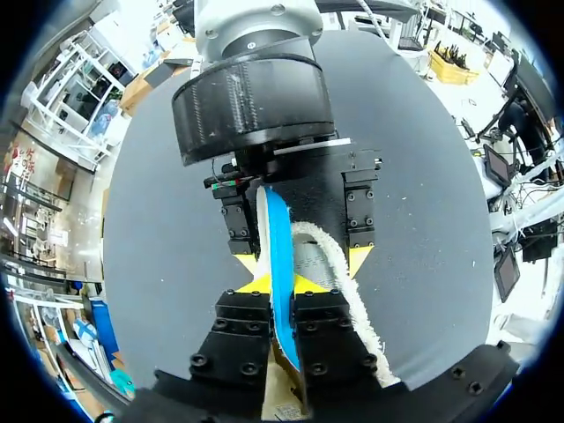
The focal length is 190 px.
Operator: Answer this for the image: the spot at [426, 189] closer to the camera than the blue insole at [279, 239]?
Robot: No
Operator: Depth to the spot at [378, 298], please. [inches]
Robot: 5.9 inches
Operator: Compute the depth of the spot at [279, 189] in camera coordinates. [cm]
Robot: 19.8 centimetres
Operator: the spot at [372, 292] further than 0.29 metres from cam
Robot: No
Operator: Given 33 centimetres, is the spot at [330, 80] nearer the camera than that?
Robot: Yes
